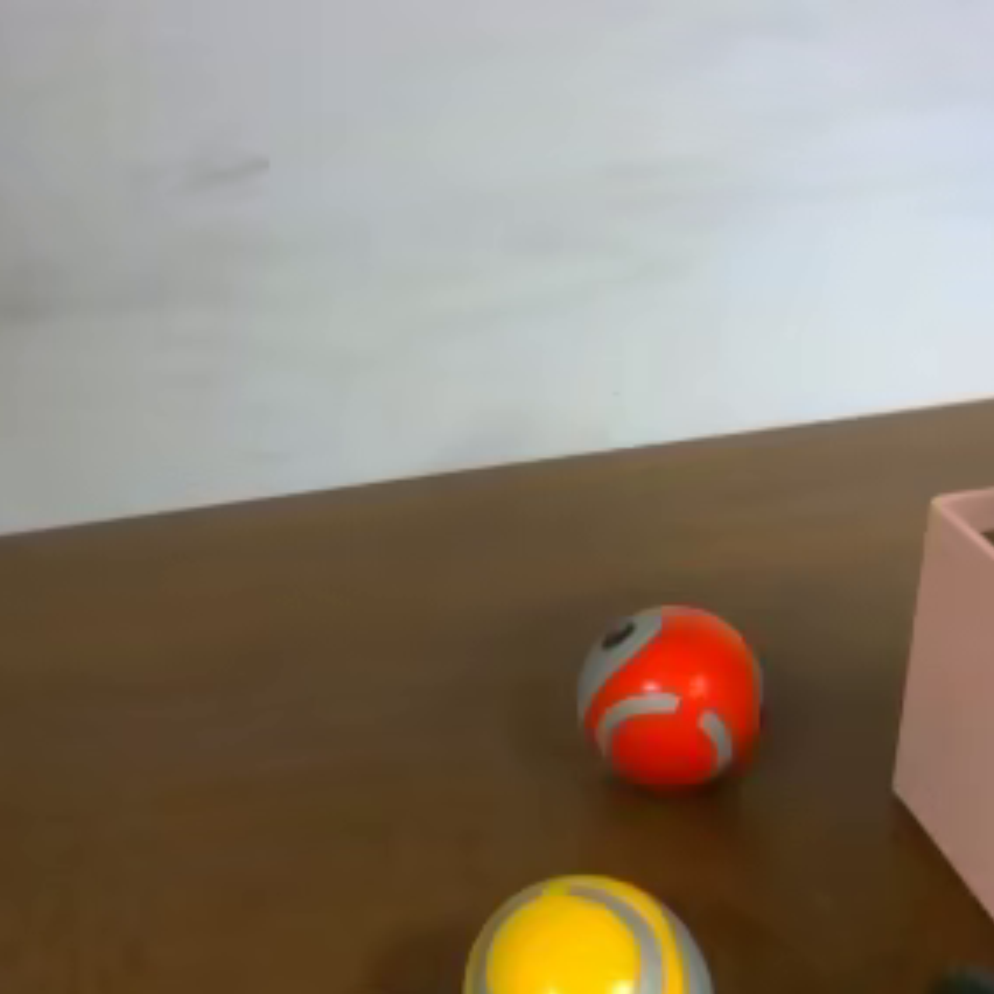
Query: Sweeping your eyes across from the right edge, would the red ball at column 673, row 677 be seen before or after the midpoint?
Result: before
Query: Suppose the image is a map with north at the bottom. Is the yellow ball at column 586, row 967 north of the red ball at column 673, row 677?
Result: yes
